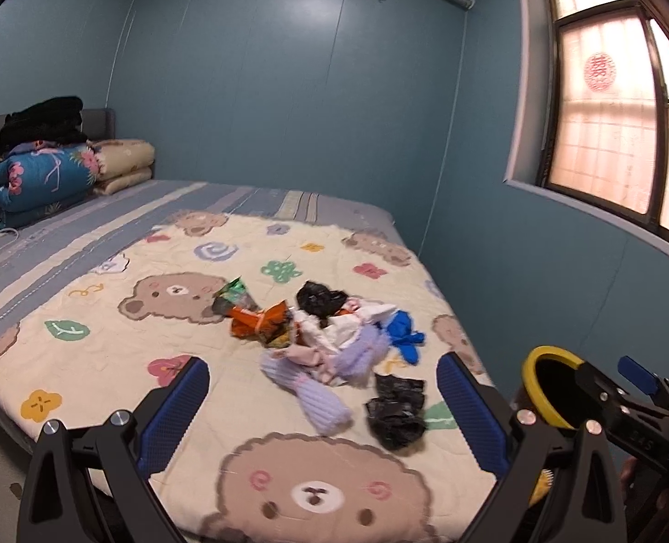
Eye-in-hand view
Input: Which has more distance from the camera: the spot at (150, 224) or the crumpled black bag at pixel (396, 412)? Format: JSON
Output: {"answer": "spot at (150, 224)"}
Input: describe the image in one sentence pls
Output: A robot gripper faces a bed in a blue-walled room, with a pile of crumpled bags, wrappers and fabric items on the cartoon-print cover and a bin off to the right.
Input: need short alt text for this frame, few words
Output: Gripper facing cluttered bed
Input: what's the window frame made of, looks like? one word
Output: Metal
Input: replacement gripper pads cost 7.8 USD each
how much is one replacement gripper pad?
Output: One replacement gripper pad costs 7.8 USD.
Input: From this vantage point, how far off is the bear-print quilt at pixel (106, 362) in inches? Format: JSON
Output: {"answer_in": 11.3}
